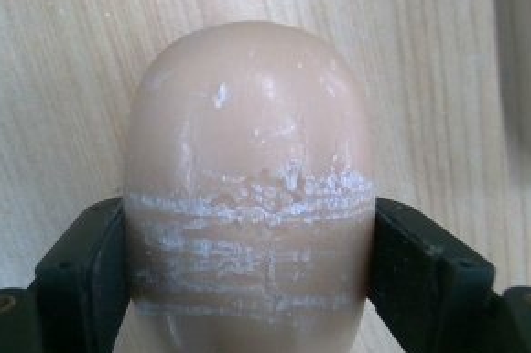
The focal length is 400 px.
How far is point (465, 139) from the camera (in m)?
0.134
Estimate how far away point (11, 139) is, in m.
0.117
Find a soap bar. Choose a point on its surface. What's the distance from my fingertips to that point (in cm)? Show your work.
Where the fingertips would meet: pixel (256, 236), depth ≈ 11.2 cm
Soap bar: pixel (249, 192), depth ≈ 7.2 cm
Ahead = object depth - fingertip depth = 7.2 - 11.2 = -4.0 cm
Right of the fingertips ≈ -0.4 cm
Down from the fingertips ≈ -1.0 cm
Total distance = √(ahead² + right² + down²) = √((-4.0)² + (-0.4)² + (-1.0)²) = 4.1 cm
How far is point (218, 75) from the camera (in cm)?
7.2
